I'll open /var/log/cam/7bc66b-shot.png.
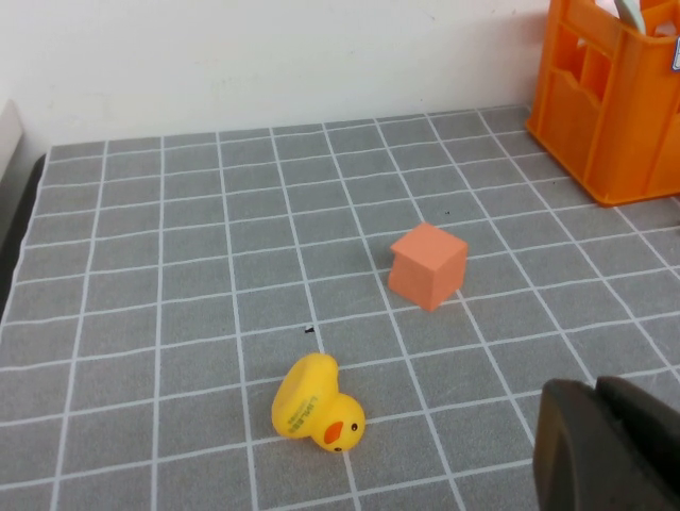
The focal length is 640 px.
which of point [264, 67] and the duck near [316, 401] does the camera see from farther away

point [264, 67]

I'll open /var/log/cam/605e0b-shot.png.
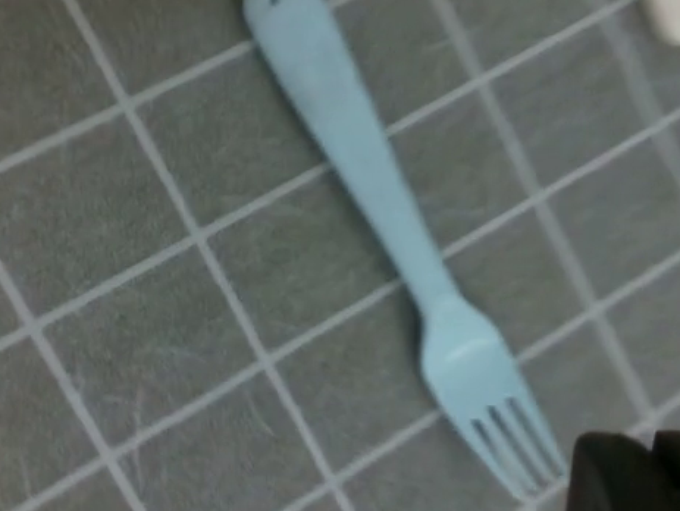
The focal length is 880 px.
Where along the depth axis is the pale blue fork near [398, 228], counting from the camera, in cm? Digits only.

27.1

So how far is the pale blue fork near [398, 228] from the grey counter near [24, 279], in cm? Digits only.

11.0

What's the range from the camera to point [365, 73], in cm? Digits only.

27.4

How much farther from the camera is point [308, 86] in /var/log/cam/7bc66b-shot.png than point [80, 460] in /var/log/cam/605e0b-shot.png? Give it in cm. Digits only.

36.1

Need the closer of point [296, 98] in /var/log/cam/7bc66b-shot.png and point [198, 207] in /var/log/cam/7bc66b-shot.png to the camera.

point [198, 207] in /var/log/cam/7bc66b-shot.png

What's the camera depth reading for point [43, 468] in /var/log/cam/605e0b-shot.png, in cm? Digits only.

23.7

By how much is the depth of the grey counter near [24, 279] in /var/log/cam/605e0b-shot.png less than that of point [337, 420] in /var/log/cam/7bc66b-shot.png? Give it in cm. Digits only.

8.8

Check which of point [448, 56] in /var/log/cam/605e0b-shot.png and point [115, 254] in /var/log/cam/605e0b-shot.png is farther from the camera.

point [448, 56] in /var/log/cam/605e0b-shot.png

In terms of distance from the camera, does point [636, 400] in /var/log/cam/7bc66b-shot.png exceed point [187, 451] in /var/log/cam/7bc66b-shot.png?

no

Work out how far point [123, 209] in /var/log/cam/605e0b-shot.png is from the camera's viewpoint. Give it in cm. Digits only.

24.7

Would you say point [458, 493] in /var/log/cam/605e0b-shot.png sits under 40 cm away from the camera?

yes

